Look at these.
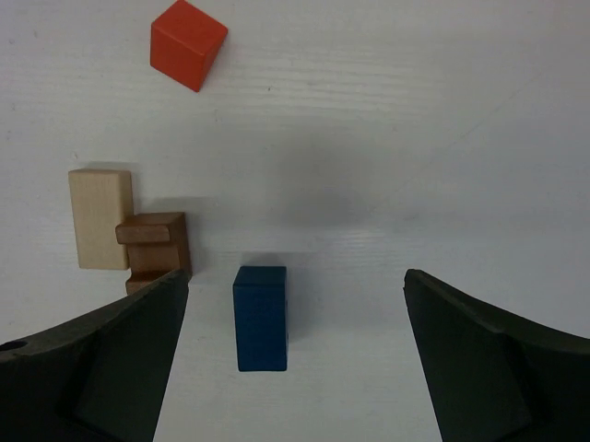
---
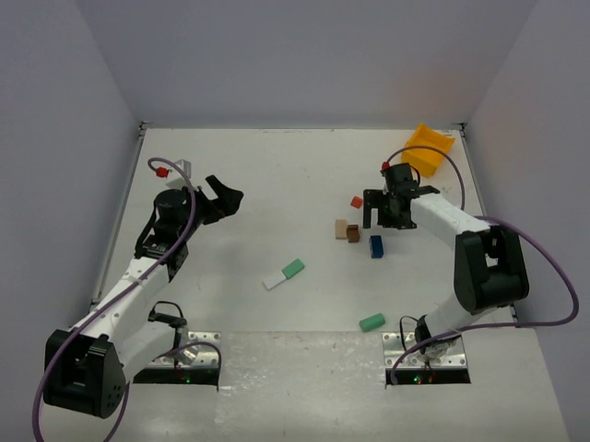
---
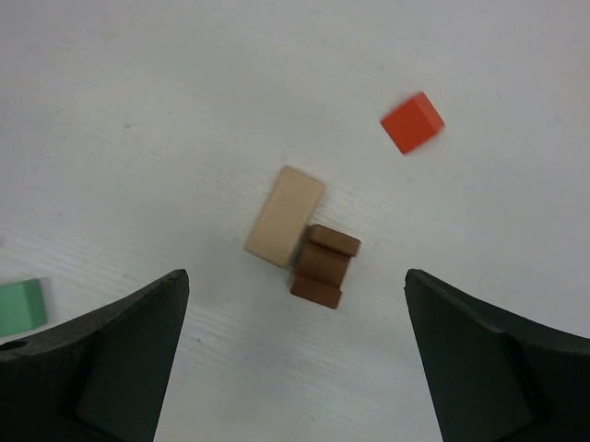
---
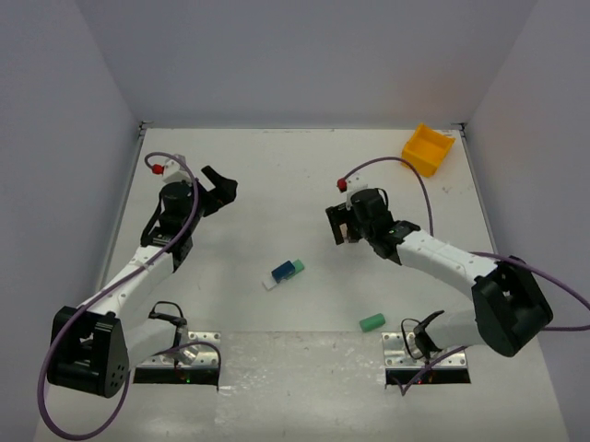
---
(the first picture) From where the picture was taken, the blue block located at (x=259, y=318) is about 0.202 m away.
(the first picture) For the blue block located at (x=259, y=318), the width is 0.029 m.
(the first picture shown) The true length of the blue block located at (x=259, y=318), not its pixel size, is 0.061 m.
